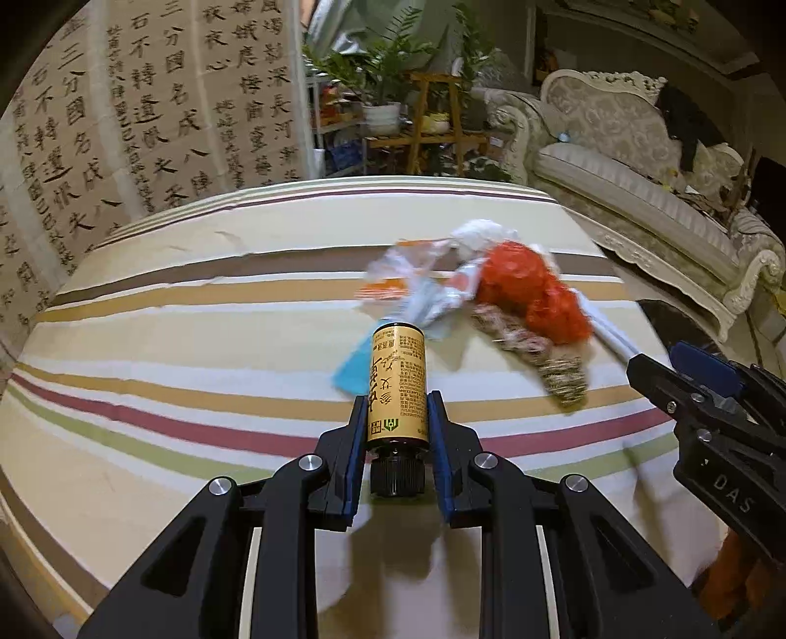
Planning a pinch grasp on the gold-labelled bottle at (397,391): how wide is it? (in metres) 0.021 m
